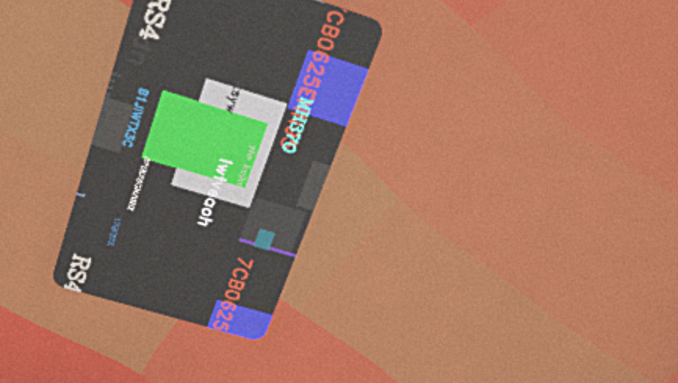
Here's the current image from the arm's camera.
Q1. Depth of the card @ (212,144) from the viewer?
A1. 23.6 cm

Q2. For this image, determine the depth of the point at (586,336).
A2. 26.7 cm

Q3. How far is the point at (360,358) from me, looking through this camera?
A3. 26.4 cm

